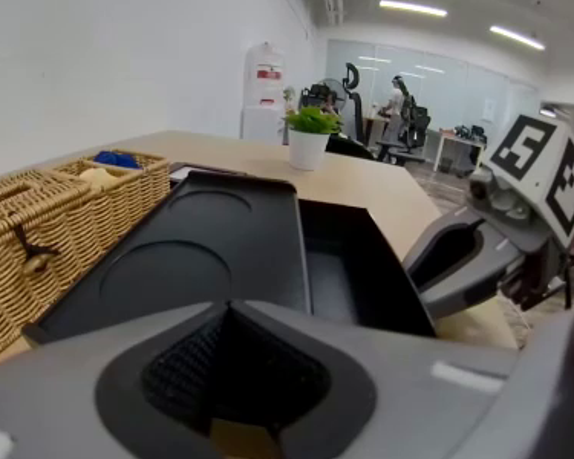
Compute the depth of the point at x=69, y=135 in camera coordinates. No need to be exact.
18 inches

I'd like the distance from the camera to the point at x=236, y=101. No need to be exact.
58 inches

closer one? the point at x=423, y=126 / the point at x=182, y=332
the point at x=182, y=332

